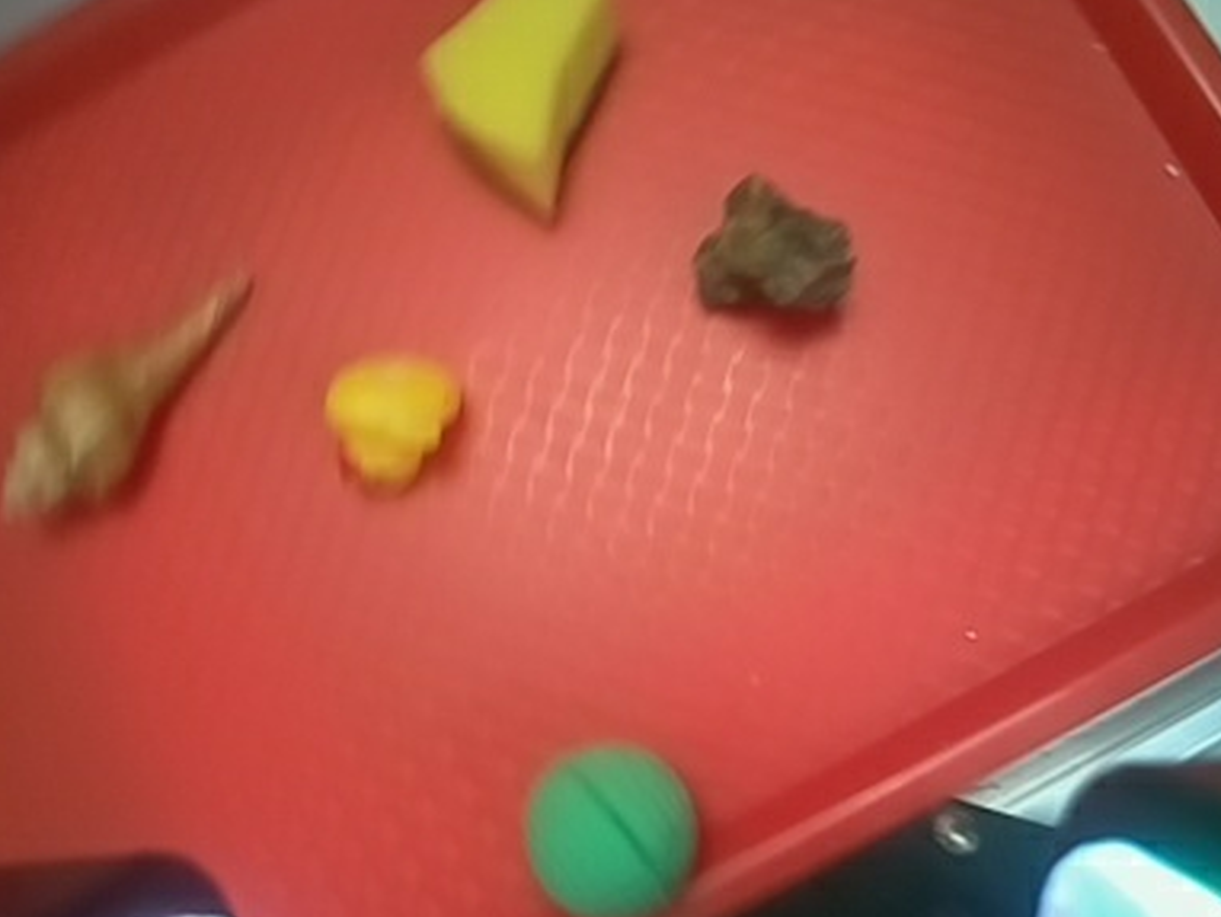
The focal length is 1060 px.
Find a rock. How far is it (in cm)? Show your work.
Position in the image: (778, 247)
Edge pixels: (714, 231), (842, 304)
Span in the image = √((842 - 714)² + (304 - 231)²) = 147 px
Actual span ≈ 3.6 cm
Distance = focal length · actual span / span in the image = 1060 · 3.6 / 147 = 26.0 cm
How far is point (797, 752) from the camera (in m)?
0.265
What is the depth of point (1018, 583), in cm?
26.6
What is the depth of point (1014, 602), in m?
0.266
